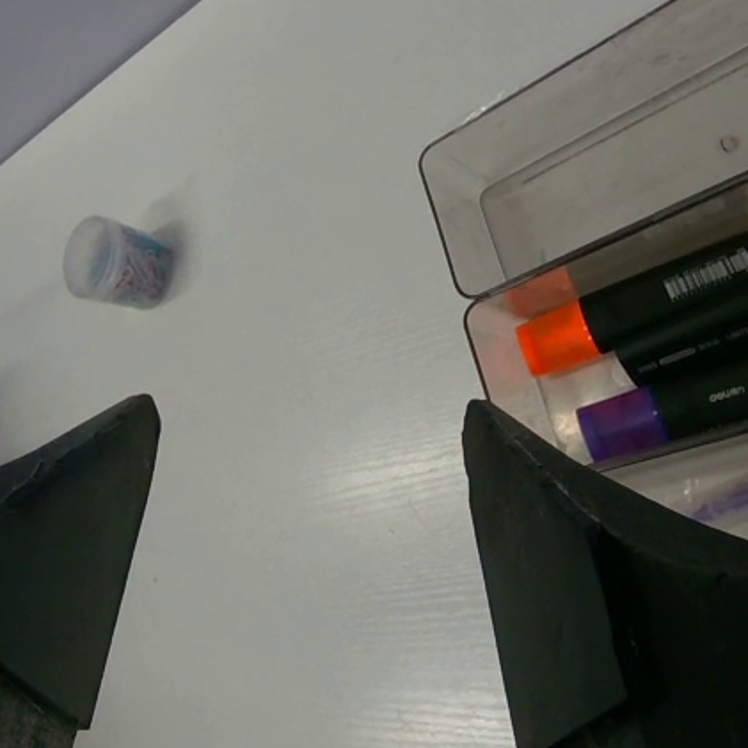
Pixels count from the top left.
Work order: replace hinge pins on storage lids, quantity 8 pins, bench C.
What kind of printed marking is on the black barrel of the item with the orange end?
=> A barcode
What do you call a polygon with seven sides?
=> A heptagon
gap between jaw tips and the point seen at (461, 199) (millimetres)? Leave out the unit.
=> 218
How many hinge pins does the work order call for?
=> The work order calls for 8 pins.
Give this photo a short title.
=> Gripper above a white desktop
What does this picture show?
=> Two dark gripper fingers reach over a white surface with a small translucent container on the left and an open clear case of markers on the right.
